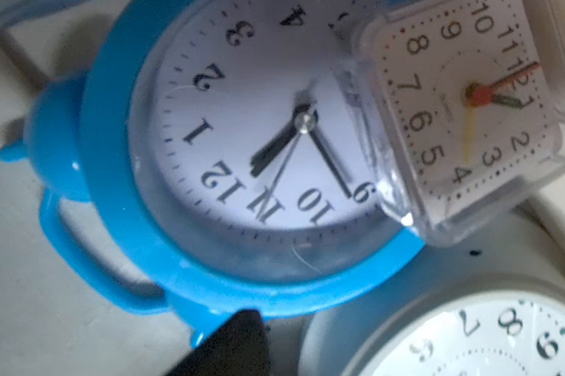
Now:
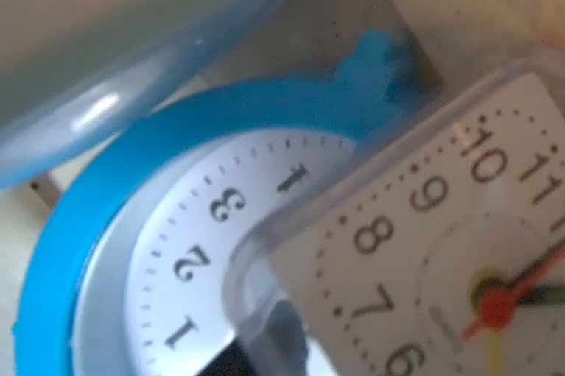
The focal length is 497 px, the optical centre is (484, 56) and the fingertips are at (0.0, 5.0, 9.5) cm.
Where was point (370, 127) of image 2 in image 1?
out of view
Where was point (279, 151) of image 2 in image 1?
out of view
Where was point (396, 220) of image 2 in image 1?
[431, 39]
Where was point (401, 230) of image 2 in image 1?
[433, 46]
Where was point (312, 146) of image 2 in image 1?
out of view
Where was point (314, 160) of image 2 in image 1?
[310, 4]
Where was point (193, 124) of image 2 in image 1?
out of view
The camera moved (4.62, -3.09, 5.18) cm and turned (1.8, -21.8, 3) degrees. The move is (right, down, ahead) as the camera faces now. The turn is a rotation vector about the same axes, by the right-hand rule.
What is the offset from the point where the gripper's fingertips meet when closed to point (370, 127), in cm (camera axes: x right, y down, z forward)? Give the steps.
Match in image 1: out of view, so can't triangulate
Estimated depth ≈ 10.4 cm
Right of the camera = (x - centre x) × depth / focal length = (370 - 484) × 10.4 / 497 = -2.4 cm
Down from the camera = (y - centre y) × depth / focal length = (127 - 56) × 10.4 / 497 = 1.5 cm
Offset = (right, down, depth) - fingertips = (-2.4, 1.5, 10.4) - (0.0, 5.0, 9.5) = (-2.4, -3.5, 0.9) cm
Between the fingers? no
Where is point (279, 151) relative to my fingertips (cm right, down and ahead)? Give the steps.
Match in image 1: out of view, so can't triangulate
Estimated depth ≈ 10.9 cm
Right of the camera = (x - centre x) × depth / focal length = (279 - 484) × 10.9 / 497 = -4.5 cm
Down from the camera = (y - centre y) × depth / focal length = (151 - 56) × 10.9 / 497 = 2.1 cm
Offset = (right, down, depth) - fingertips = (-4.5, 2.1, 10.9) - (0.0, 5.0, 9.5) = (-4.5, -2.9, 1.4) cm
Between the fingers? no
